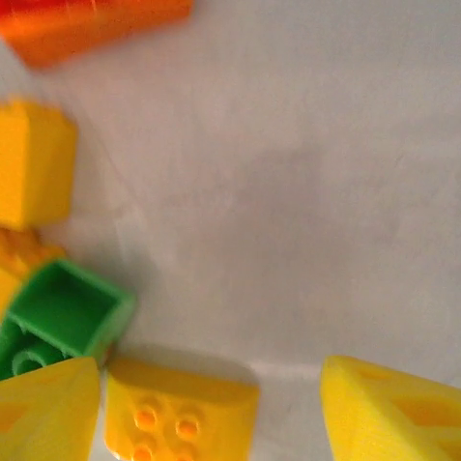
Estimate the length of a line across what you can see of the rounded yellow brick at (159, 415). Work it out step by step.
Actual size ≈ 5.8 cm
Opposite edges: (106, 406), (252, 431)
Apparent size = sqrt((252 - 106)^2 + (431 - 406)^2) = 148 px
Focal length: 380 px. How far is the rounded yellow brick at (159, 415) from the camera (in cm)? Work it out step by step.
Depth = focal length * actual size / apparent size = 380 * 5.8 / 148 = 14.9 cm
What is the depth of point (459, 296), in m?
0.13
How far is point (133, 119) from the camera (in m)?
0.15
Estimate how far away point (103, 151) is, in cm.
15.0
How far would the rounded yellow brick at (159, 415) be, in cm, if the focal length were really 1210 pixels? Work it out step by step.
Depth = focal length * actual size / apparent size = 1210 * 5.8 / 148 = 47.4 cm
